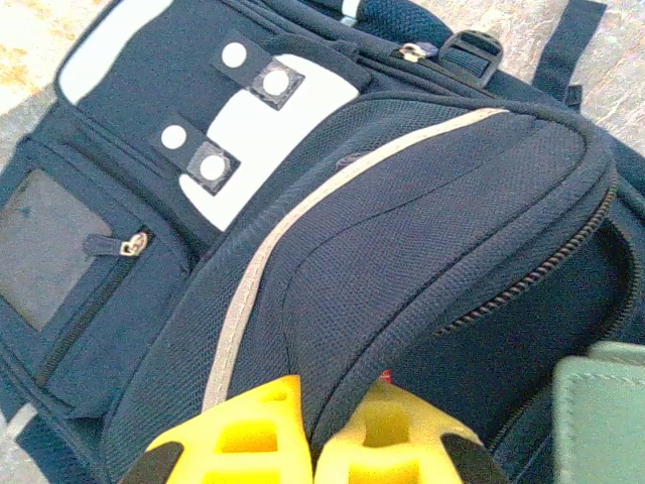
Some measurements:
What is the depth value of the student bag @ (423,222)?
3.2 inches or so.
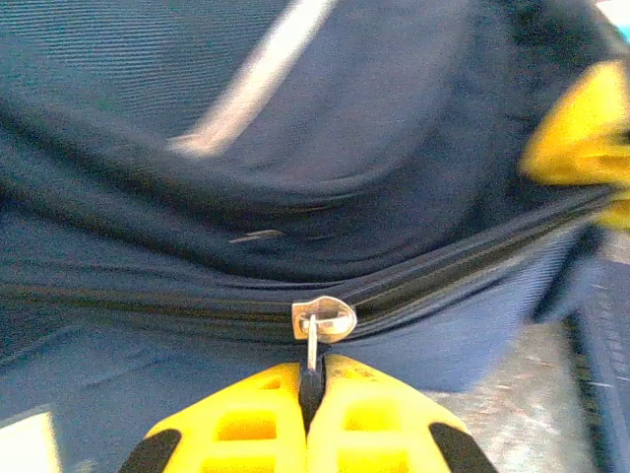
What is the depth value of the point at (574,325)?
7.9 inches or so.
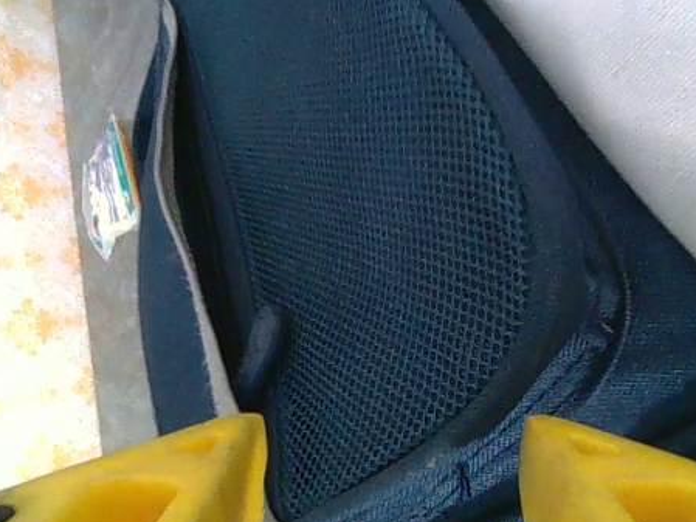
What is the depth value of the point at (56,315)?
26.6 inches or so.
